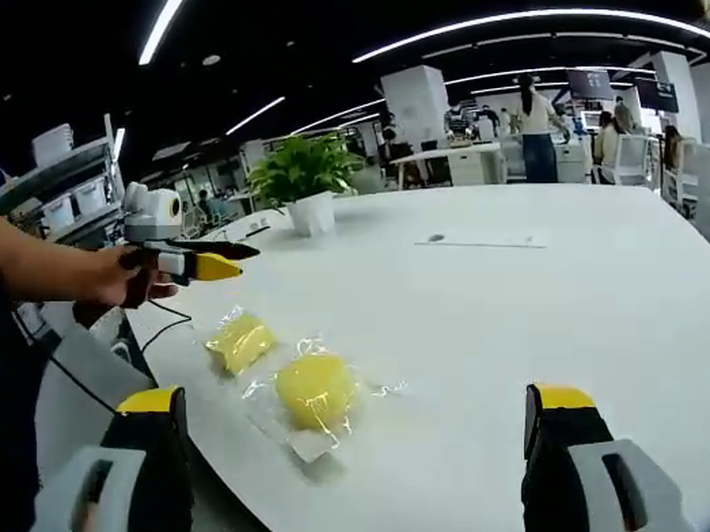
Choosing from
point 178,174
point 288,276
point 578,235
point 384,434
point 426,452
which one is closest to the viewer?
point 426,452

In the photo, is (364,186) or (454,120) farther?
(364,186)

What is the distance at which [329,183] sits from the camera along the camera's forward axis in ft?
2.790

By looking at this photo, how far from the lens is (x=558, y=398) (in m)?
0.076

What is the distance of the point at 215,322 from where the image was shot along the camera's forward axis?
0.516 meters

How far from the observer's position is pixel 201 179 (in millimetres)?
5244

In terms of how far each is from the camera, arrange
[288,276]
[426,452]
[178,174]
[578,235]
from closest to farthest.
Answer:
1. [426,452]
2. [578,235]
3. [288,276]
4. [178,174]

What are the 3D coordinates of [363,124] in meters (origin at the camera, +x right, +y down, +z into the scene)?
(0.164, -2.914, 5.378)

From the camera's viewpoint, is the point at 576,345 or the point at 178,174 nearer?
the point at 576,345

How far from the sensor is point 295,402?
238mm

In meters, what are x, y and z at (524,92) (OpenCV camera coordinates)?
(1.527, -1.562, 1.897)

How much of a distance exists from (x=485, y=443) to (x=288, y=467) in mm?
172

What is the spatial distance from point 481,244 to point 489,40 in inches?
208.08

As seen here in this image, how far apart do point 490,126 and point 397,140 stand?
1.734 m

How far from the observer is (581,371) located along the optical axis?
203 mm

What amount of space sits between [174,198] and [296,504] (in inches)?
14.43

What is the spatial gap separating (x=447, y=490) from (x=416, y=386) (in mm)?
122

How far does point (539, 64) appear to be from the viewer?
3785 mm

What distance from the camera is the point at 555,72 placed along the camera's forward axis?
3834 millimetres

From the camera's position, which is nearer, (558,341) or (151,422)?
(151,422)

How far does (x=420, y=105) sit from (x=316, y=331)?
544.8cm

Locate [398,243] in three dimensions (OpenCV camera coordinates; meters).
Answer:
(0.101, -0.052, 0.661)

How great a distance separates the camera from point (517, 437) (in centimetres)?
17.5
